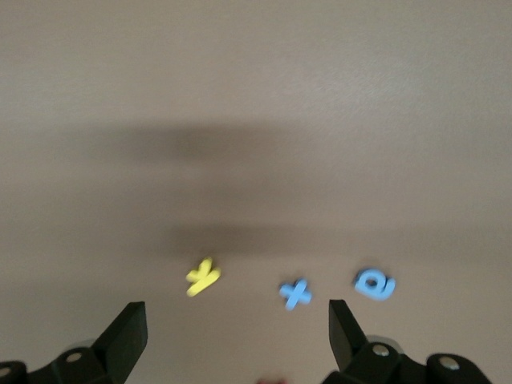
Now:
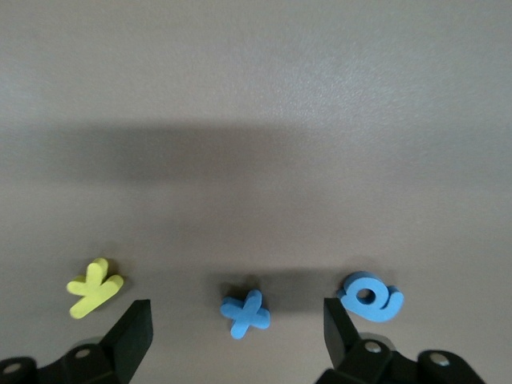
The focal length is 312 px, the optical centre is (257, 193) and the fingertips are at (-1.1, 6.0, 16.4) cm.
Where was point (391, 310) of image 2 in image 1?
[387, 292]
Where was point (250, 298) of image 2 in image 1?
[299, 284]
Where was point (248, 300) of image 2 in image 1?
[297, 285]
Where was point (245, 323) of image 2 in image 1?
[294, 300]
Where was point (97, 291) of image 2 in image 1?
[204, 279]
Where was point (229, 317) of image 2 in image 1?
[284, 296]
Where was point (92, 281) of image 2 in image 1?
[202, 272]
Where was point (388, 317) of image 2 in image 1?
[384, 297]
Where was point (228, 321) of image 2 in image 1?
[283, 299]
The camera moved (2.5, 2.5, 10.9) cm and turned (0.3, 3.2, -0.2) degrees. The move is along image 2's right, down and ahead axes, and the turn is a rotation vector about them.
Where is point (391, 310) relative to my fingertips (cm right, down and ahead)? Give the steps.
In image 1: (387, 292)
Lens distortion: small
With the camera's turn undone = (387, 292) rotated by (-0.3, -3.2, 0.2) degrees = (367, 292)
Shift in x = 367 − 391 = -24 px
Pixels from centre = 367 − 257 = 110 px
Depth = (focal length × move right − pixels from centre × move ahead) ÷ shift = (312 × 2.5 − 110 × 10.9) ÷ (-24) = (780 − 1199) ÷ (-24) = -419 ÷ (-24) = 17.5 cm
Right of the camera = (x − centre x) × depth ÷ focal length = (391 − 257) × 17.5 ÷ 312 = 7.5 cm
Down from the camera = (y − centre y) × depth ÷ focal length = (310 − 193) × 17.5 ÷ 312 = 6.6 cm
Offset = (right, down, depth) − fingertips = (7.5, 6.6, 17.5) − (-1.1, 6.0, 16.4) = (8.6, 0.6, 1.1) cm
Would closing now pinch that exact spot? no
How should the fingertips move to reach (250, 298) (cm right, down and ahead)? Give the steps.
In image 1: (299, 284)
Lens distortion: small
With the camera's turn undone = (299, 284) rotated by (-0.3, -3.2, 0.2) degrees = (281, 285)
Shift in x = 281 − 250 = 31 px
Pixels from centre = 281 − 257 = 24 px
Depth = (focal length × move right − pixels from centre × move ahead) ÷ shift = (312 × 2.5 − 24 × 10.9) ÷ 31 = (780 − 261.6) ÷ 31 = 518.4 ÷ 31 = 16.7 cm
Right of the camera = (x − centre x) × depth ÷ focal length = (250 − 257) × 16.7 ÷ 312 = -0.4 cm
Down from the camera = (y − centre y) × depth ÷ focal length = (298 − 193) × 16.7 ÷ 312 = 5.6 cm
Offset = (right, down, depth) − fingertips = (-0.4, 5.6, 16.7) − (-1.1, 6.0, 16.4) = (0.7, -0.4, 0.3) cm
Would closing now pinch that exact spot? yes
